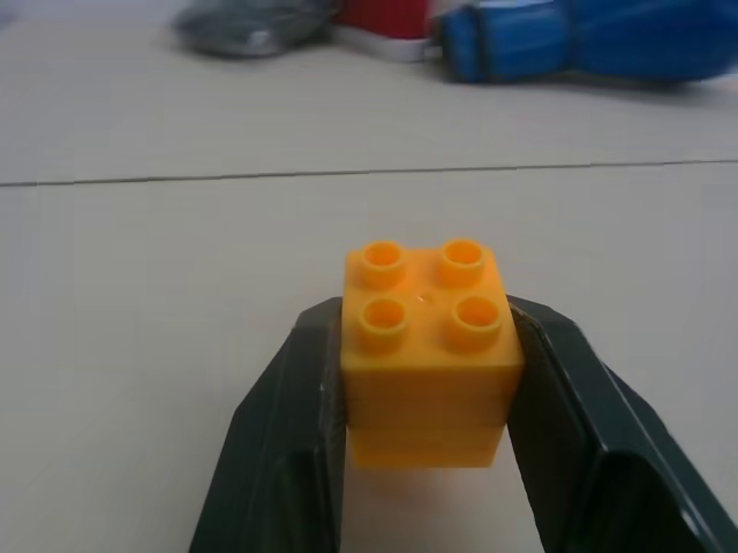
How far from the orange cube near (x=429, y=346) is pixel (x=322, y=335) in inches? 0.7 inches
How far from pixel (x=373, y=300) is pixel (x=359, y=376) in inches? 0.5 inches
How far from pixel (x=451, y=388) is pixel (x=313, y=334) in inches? 1.0 inches
